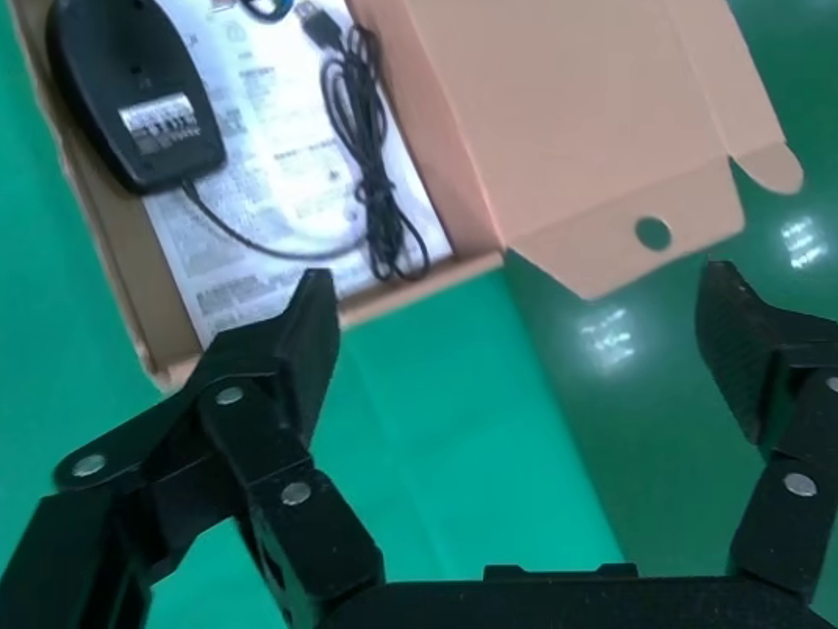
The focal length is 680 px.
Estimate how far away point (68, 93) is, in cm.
31.8
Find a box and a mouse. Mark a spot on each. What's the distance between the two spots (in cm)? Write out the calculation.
Box: at (161, 330), depth ≈ 33.5 cm
Mouse: at (133, 80), depth ≈ 32.6 cm
Gap in the image plane ≈ 12.2 cm
Depth gap = 33.5 − 32.6 = 0.9 cm
Straight-line distance = √(gap in the image plane² + depth gap²) = √(12.2² + 0.9²) = 12.2 cm
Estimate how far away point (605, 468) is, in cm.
44.4
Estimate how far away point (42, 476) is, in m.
0.303
